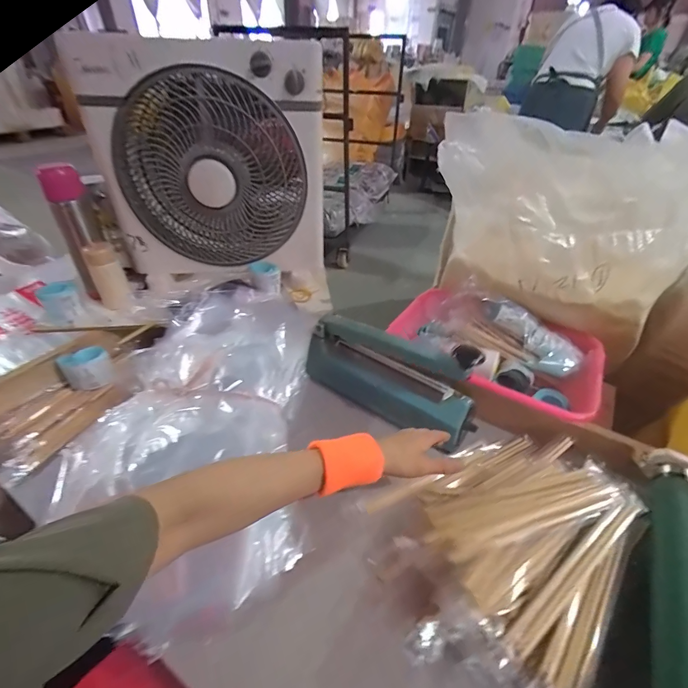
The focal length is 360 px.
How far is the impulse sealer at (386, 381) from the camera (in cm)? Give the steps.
Edge pixels: (311, 336), (474, 427)
True span: about 30.4 cm
Apparent span = sqrt((474 - 311)^2 + (427 - 336)^2) = 187 px
Distance from the camera = focal length * true span / apparent span = 360 * 30.4 / 187 = 58.5 cm
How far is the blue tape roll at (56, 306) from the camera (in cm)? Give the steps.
Edge pixels: (36, 295), (80, 295)
True span: about 8.3 cm
Apparent span = 80 - 36 = 44 px
Distance from the camera = focal length * true span / apparent span = 360 * 8.3 / 44 = 67.9 cm
